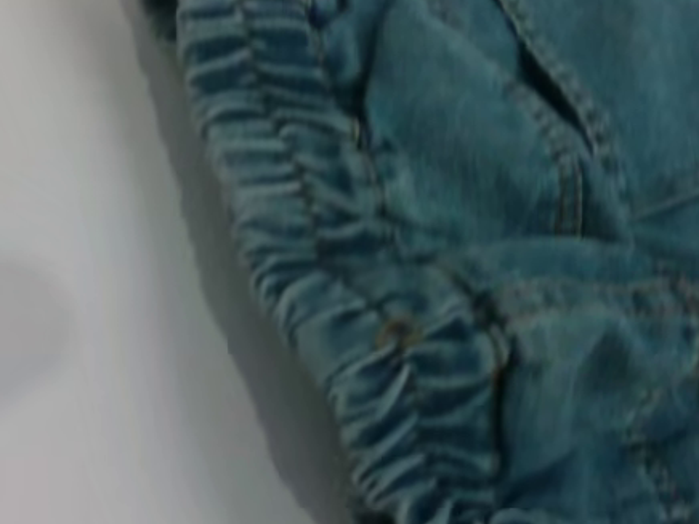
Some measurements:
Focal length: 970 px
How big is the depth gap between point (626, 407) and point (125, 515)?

Approximately 0.05 m

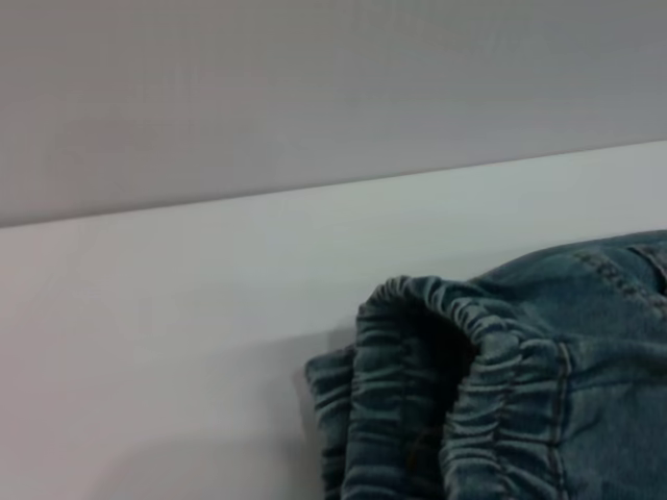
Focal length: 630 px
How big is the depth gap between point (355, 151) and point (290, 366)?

Approximately 0.05 m

